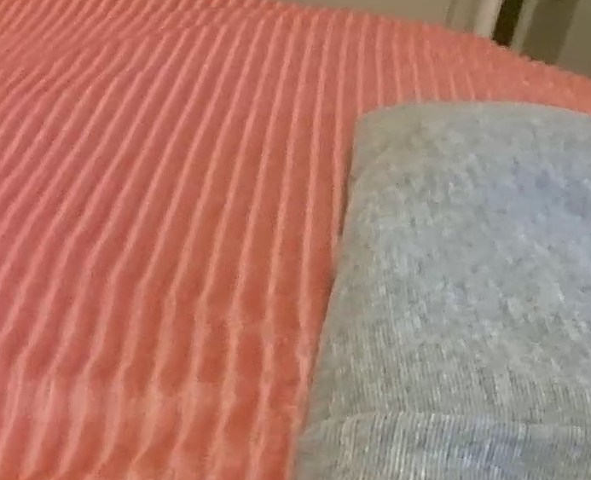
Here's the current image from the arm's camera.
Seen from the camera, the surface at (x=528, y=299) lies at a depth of 19 cm.
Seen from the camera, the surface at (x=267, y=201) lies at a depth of 30 cm.
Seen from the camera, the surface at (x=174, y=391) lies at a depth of 21 cm.
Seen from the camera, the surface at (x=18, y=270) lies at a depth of 25 cm.
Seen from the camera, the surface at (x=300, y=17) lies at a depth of 52 cm.
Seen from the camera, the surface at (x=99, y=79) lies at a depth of 40 cm.
